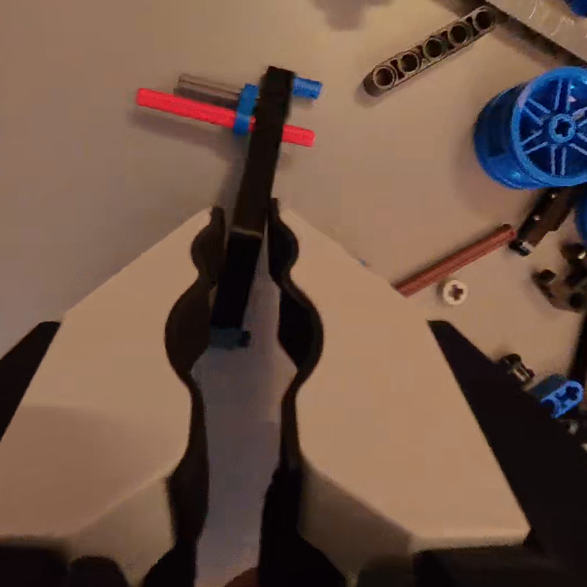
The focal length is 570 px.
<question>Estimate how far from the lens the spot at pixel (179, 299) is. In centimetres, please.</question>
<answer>Estimated at 9.8 centimetres.</answer>
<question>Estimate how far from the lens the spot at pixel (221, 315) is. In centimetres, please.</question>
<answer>Estimated at 14.4 centimetres.</answer>
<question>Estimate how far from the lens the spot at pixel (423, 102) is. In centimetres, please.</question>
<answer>Estimated at 16.6 centimetres.</answer>
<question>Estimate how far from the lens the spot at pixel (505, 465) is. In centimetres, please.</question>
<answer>Estimated at 7.5 centimetres.</answer>
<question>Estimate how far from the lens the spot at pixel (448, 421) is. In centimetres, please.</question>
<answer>Estimated at 8.0 centimetres.</answer>
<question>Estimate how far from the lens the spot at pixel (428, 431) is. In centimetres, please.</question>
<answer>Estimated at 7.8 centimetres.</answer>
